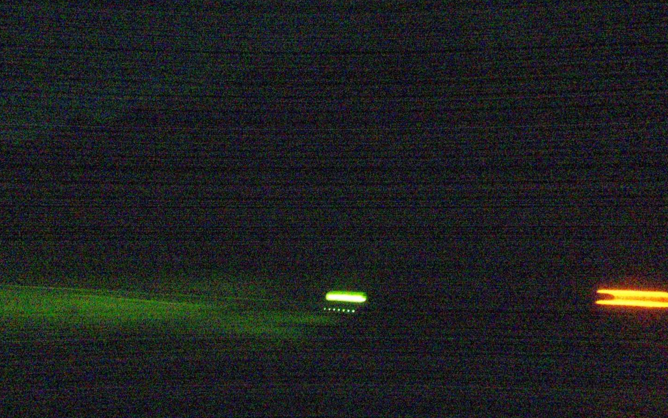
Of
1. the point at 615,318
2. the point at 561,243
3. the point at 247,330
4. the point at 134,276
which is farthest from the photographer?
the point at 134,276

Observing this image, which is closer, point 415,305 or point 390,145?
point 415,305

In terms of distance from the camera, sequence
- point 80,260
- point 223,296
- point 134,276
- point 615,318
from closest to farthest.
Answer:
point 615,318 → point 223,296 → point 134,276 → point 80,260

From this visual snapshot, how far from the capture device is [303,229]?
22210 millimetres

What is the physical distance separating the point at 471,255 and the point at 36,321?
13.7m

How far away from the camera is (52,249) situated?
2647 centimetres

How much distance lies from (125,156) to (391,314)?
92.4 feet

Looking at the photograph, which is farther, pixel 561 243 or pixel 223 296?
pixel 561 243

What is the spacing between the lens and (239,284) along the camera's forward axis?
1631 cm

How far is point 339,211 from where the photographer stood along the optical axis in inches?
905

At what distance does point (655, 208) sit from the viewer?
16197mm

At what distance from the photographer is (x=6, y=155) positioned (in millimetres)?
48990

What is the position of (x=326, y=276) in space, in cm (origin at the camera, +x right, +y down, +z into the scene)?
(-25, 220, 1524)

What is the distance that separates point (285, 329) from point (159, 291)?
30.4 ft

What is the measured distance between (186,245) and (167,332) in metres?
15.0

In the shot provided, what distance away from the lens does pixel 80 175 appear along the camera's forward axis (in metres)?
33.2

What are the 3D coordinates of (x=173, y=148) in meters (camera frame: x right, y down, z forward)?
(-10.73, -3.86, 30.13)

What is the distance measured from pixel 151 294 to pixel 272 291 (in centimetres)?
409

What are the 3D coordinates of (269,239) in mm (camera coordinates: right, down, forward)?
(-3043, 1397, 21251)

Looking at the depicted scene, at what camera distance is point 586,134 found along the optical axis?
20.1m

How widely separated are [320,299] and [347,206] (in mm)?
10160

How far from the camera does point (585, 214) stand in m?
17.3

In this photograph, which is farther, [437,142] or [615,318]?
[437,142]
